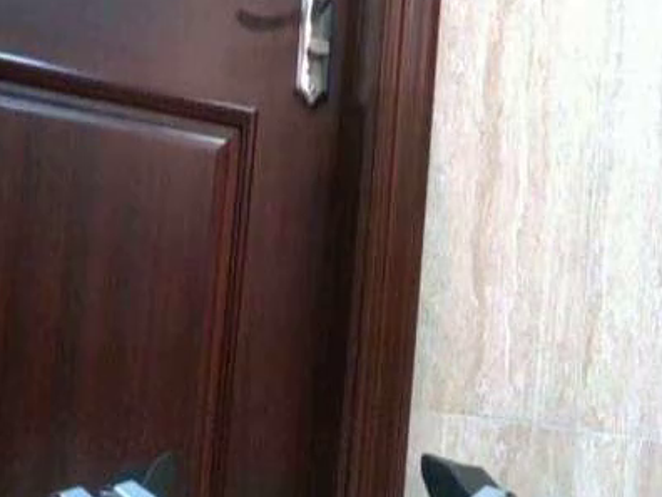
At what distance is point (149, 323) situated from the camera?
2.174ft

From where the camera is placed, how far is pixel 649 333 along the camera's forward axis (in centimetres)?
75.5

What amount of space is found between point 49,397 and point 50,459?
56 millimetres

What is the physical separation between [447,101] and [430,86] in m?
0.039

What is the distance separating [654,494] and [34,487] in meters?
0.783

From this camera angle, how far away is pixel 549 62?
0.738 meters

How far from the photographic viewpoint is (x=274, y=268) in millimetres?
713

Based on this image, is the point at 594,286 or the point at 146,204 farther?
the point at 594,286

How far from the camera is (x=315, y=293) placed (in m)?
0.725

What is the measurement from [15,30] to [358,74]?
42.3cm

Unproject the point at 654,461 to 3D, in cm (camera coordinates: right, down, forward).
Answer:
(41.7, 20.8, 74.3)

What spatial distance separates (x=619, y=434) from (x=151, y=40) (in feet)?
2.315

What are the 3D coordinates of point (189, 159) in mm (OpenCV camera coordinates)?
(-181, -85, 689)

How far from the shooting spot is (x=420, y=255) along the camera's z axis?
0.643 metres

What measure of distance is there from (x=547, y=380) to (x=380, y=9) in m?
0.400

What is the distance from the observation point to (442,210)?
0.679m

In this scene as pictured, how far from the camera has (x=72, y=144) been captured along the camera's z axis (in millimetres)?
647

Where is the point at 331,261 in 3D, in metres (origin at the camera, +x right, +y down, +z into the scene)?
(0.000, 0.014, 0.716)

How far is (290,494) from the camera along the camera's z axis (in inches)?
27.61
